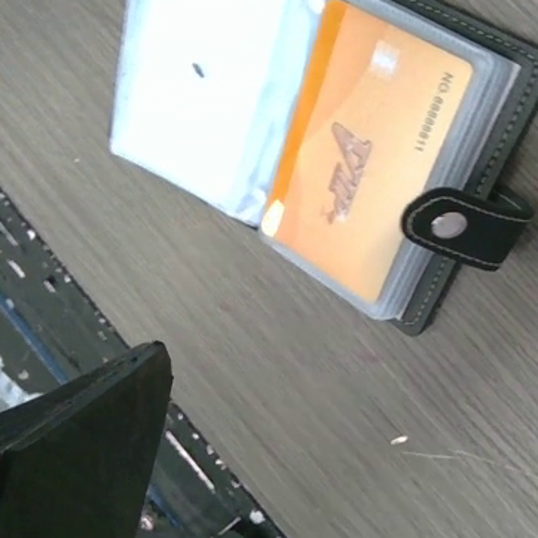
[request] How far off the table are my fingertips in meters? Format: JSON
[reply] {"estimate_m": 0.079}
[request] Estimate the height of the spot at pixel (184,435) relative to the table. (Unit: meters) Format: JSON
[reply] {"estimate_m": 0.000}
